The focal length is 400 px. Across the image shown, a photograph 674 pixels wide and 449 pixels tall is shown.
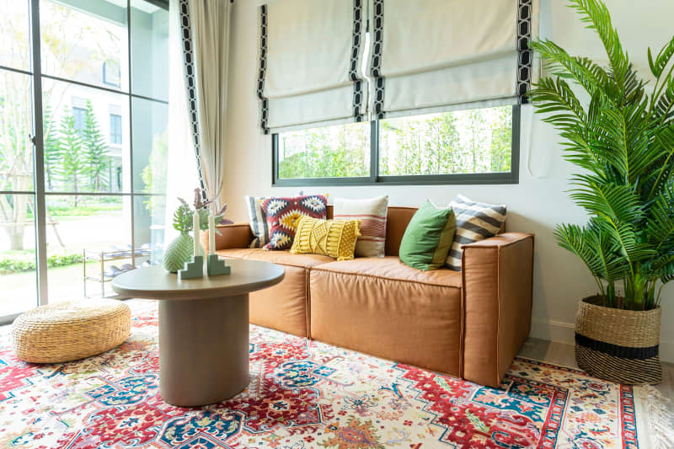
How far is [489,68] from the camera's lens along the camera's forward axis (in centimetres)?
248

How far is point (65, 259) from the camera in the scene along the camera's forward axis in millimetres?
2938

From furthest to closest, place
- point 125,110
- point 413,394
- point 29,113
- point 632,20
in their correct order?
1. point 125,110
2. point 29,113
3. point 632,20
4. point 413,394

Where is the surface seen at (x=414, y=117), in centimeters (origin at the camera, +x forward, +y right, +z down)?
(293, 57, -79)

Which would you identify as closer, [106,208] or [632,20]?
[632,20]

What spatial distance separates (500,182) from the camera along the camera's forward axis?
2537mm

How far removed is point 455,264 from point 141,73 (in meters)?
2.93

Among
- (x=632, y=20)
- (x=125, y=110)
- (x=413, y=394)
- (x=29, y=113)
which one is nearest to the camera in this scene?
(x=413, y=394)

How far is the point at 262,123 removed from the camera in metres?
3.64

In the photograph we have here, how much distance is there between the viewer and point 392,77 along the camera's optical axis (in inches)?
113

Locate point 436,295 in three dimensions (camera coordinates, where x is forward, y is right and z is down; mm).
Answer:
(1869, 471, 334)

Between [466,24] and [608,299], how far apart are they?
180 centimetres

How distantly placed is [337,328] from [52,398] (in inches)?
52.2

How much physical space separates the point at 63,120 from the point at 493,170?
9.97 ft

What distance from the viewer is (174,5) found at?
3.37 meters

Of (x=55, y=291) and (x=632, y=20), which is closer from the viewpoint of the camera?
(x=632, y=20)

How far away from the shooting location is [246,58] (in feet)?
12.3

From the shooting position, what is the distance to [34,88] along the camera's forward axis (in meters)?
2.69

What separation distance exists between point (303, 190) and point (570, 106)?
6.80 ft

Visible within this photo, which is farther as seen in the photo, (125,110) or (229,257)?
(125,110)

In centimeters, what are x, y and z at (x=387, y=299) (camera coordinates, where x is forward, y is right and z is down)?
(202, 26, 38)

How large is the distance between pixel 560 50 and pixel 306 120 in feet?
6.54

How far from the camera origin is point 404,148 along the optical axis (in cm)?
298
